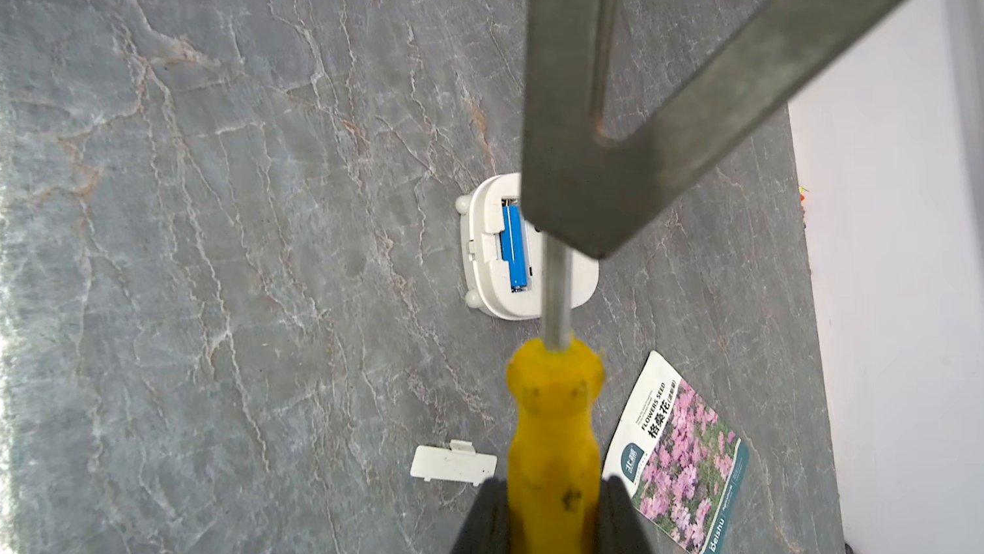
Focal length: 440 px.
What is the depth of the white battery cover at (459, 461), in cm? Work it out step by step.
Actual span ≈ 5.6 cm
Endpoints: (413, 457), (496, 465)
Span in the image = √((496 − 413)² + (465 − 457)²) = 83 px
Depth = focal length × actual span / span in the image = 440 × 5.6 / 83 = 29.7 cm
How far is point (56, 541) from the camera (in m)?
0.18
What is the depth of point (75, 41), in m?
0.20
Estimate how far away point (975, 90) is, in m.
0.46
